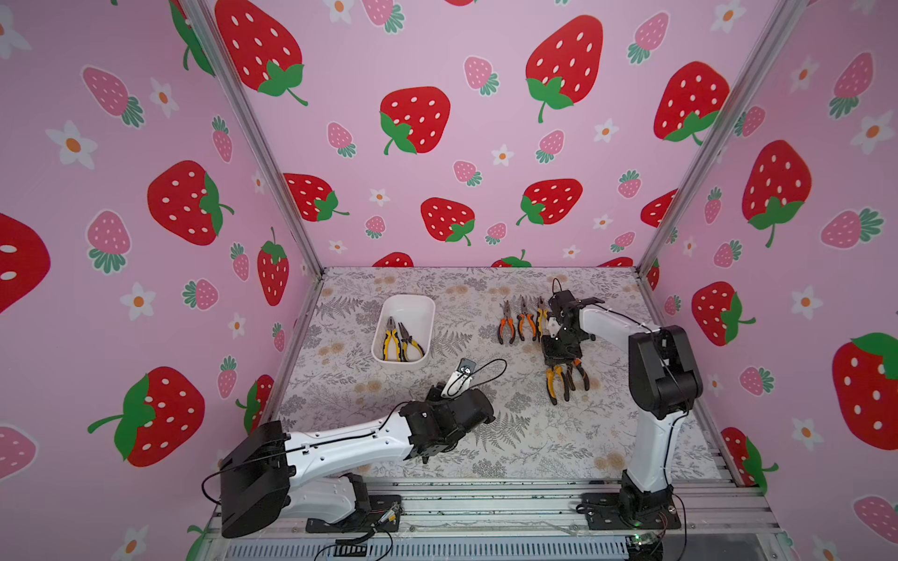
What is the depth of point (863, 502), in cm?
58.1
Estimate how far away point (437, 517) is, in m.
0.75
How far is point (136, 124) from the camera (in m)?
0.58
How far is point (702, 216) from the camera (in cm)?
96.0
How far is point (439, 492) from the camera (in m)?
0.79
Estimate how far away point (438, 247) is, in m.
1.18
